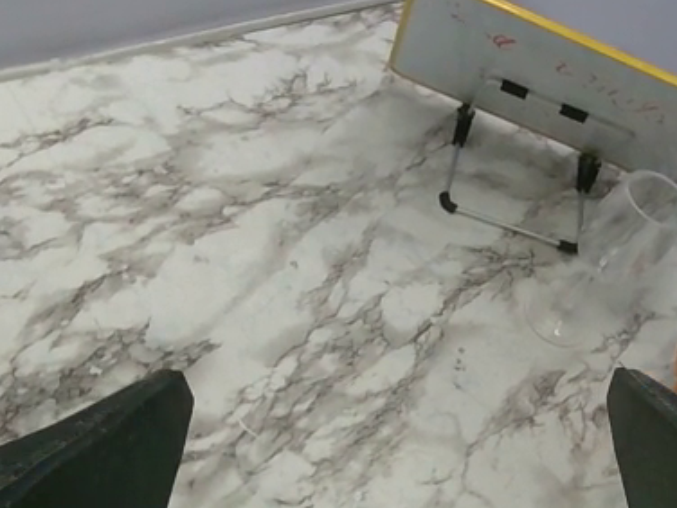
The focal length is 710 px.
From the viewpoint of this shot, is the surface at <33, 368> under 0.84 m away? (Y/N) Y
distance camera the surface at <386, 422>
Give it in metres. 0.563
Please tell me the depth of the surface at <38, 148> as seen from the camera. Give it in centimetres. 65.5
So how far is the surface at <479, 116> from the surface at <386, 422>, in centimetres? 40.7
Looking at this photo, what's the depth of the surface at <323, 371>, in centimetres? 57.9
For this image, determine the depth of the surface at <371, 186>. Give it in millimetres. 711
